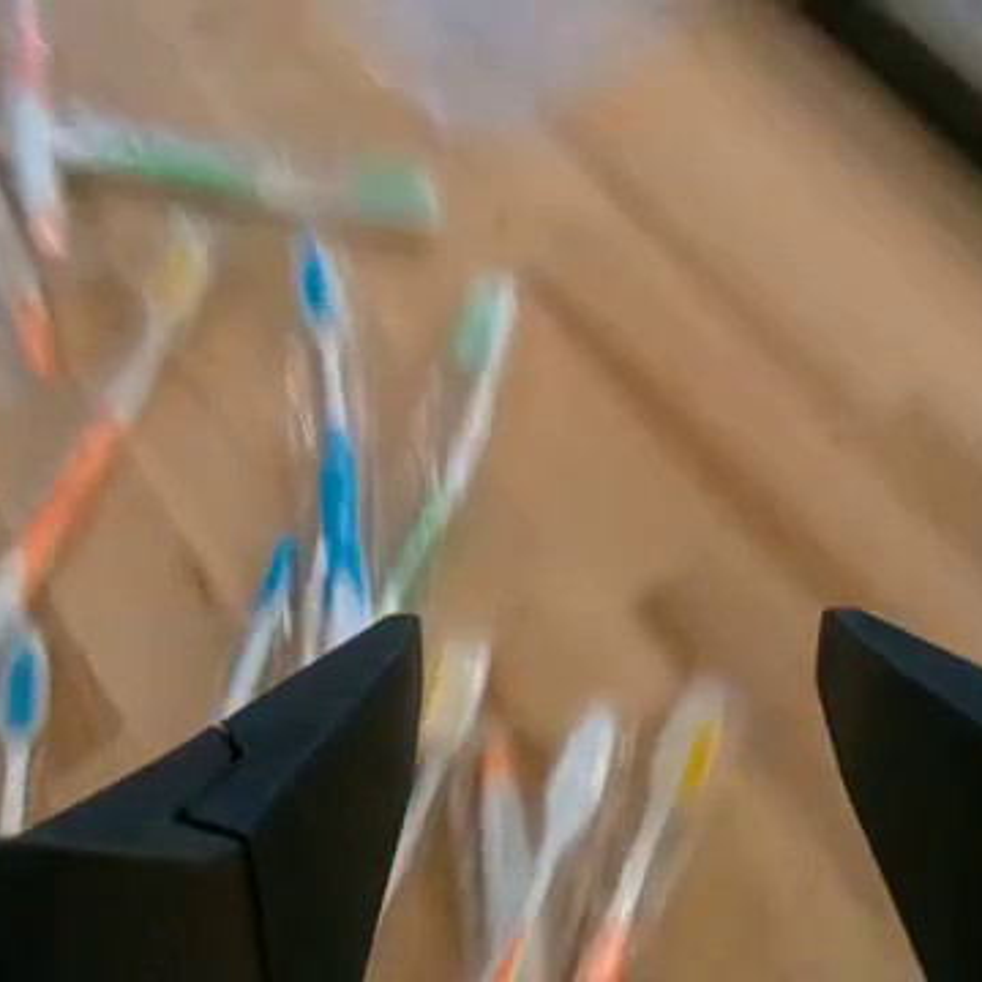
Distance from the end of the fingers to the toothbrush located at [4, 590], please.
a. 9.3 inches
b. 17.0 inches
a. 9.3 inches
